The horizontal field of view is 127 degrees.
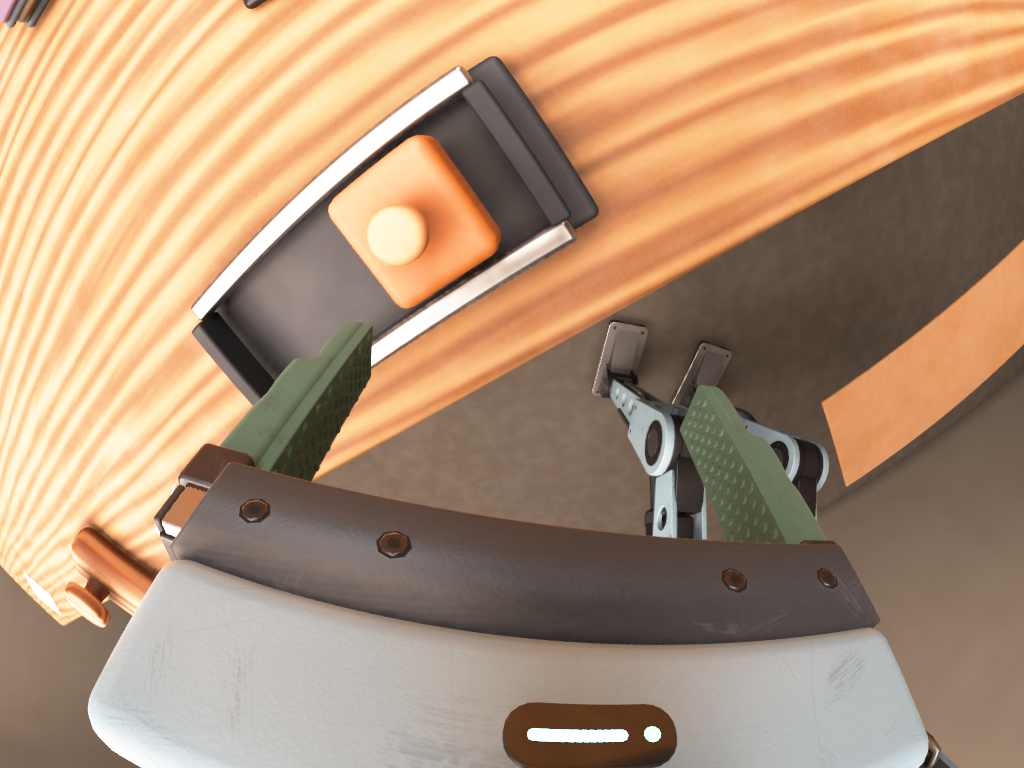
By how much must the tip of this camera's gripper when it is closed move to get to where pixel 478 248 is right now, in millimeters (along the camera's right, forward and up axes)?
(-21, 14, 49)

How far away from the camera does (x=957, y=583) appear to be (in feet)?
2.62

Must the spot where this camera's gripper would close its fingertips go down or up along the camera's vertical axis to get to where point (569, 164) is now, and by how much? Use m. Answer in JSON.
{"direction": "up", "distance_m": 0.097}

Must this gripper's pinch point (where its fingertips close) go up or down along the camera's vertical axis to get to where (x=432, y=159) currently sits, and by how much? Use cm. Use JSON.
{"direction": "up", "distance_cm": 8.0}

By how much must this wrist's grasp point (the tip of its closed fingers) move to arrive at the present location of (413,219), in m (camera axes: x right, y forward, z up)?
(-0.041, -0.008, 0.053)

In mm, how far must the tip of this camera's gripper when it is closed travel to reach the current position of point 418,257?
59

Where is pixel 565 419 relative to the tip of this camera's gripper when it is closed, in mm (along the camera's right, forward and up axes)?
(127, 1009, -91)

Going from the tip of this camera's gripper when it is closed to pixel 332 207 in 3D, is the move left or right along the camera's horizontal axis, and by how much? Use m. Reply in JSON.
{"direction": "left", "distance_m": 0.077}

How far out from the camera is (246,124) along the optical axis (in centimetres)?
18.8

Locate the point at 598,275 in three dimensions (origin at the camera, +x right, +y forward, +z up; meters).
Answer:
(0.044, 0.227, 0.055)

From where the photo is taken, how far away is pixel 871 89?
0.524 ft

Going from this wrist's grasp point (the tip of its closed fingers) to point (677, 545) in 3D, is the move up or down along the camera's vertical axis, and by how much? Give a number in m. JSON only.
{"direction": "down", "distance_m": 0.026}

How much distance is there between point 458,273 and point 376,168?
52mm

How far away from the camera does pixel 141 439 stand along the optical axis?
0.30m

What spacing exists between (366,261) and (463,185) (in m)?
0.05

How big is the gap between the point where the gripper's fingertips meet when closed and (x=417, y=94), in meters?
0.13

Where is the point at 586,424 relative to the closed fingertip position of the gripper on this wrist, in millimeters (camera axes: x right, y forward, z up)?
(182, 1015, -105)

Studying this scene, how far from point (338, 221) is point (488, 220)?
5.9 centimetres

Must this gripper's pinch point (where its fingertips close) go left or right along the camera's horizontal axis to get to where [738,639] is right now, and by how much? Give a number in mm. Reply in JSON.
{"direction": "right", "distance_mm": 23}

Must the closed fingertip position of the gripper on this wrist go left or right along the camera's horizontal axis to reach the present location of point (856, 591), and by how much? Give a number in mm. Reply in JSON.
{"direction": "right", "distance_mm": 52}
